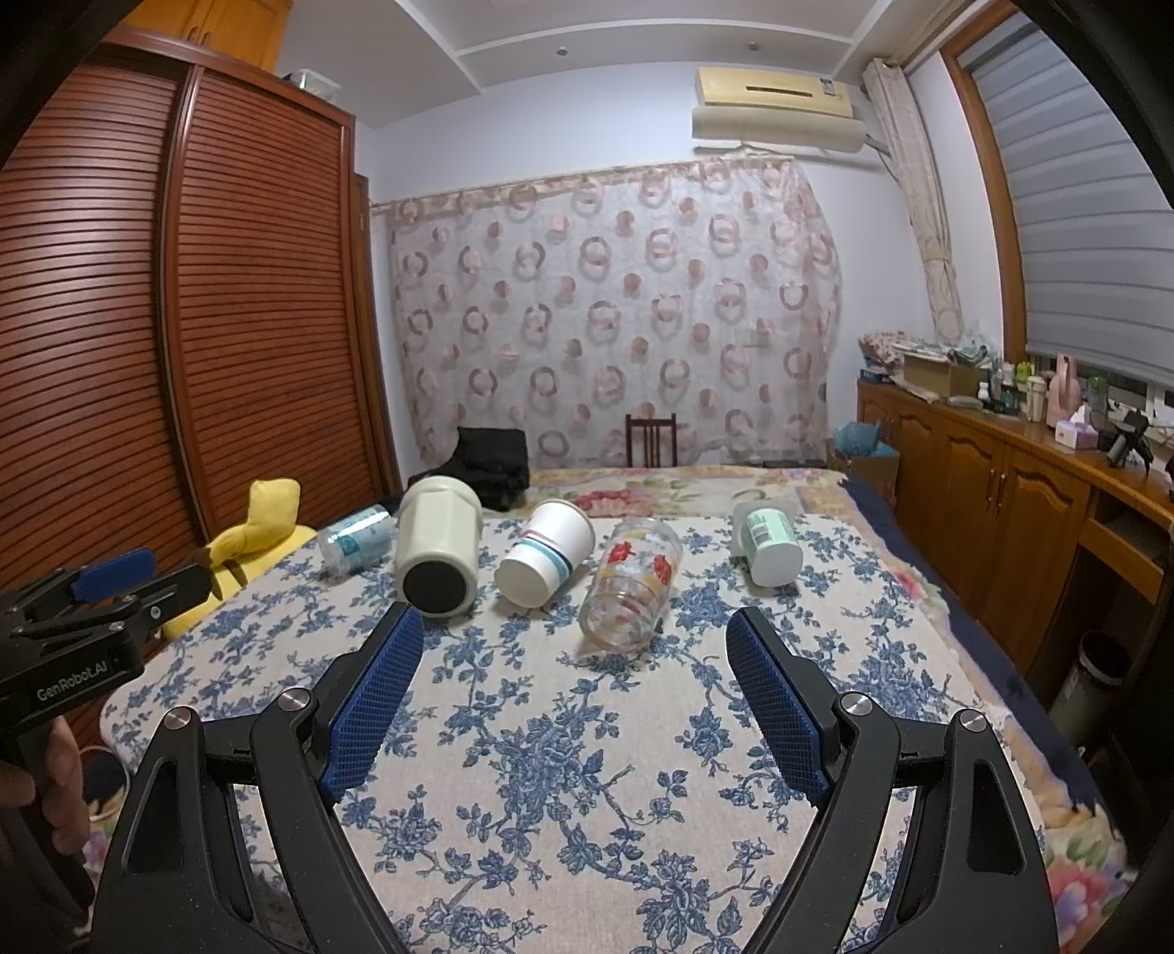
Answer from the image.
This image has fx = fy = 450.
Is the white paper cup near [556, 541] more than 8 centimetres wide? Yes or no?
No

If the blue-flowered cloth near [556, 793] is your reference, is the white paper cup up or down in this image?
Up

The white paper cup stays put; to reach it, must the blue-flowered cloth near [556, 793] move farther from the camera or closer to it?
Farther

